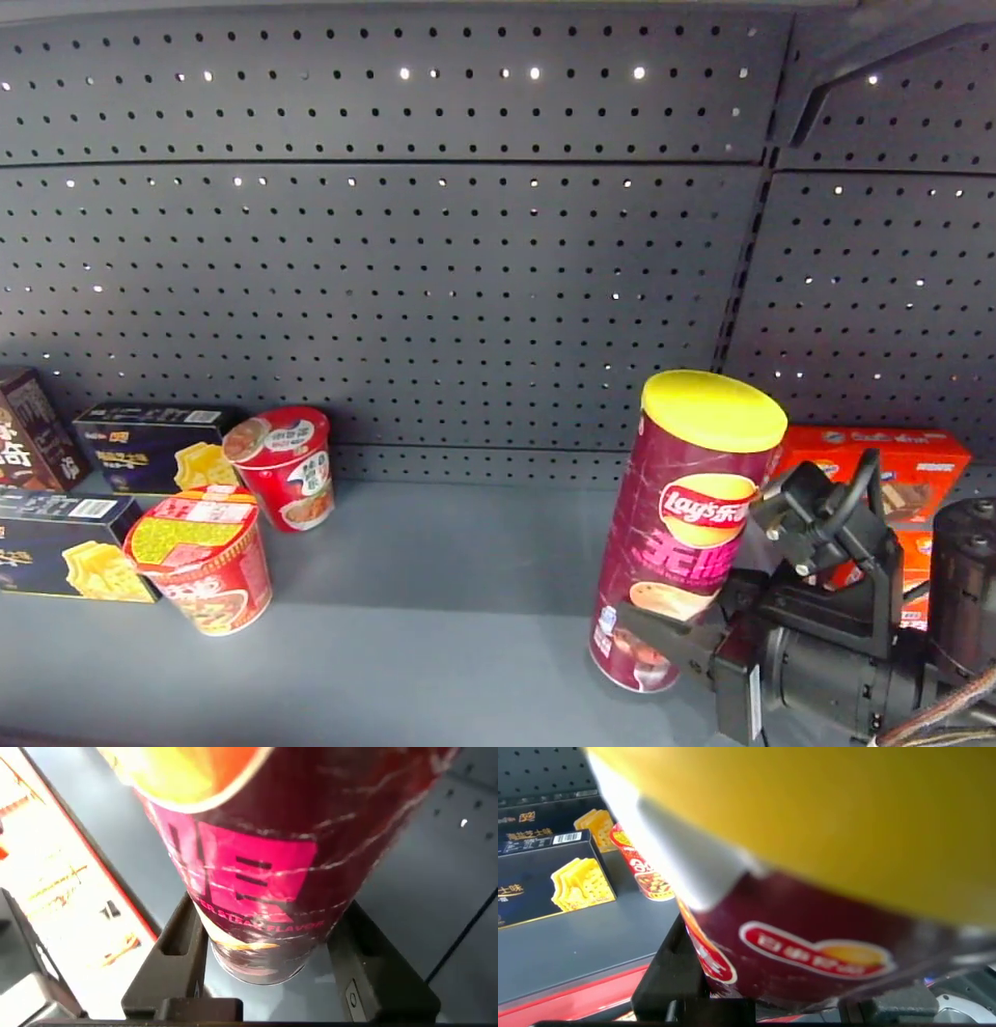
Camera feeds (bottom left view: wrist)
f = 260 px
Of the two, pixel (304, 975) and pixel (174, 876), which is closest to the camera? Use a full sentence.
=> Looking at pixel (304, 975) and pixel (174, 876), what sits nearer the lens is pixel (304, 975).
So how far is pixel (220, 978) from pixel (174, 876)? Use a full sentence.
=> A straight line from pixel (220, 978) to pixel (174, 876) would be 12.3 cm long.
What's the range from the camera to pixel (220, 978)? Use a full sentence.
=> The distance between the lens and pixel (220, 978) is 22.0 cm.
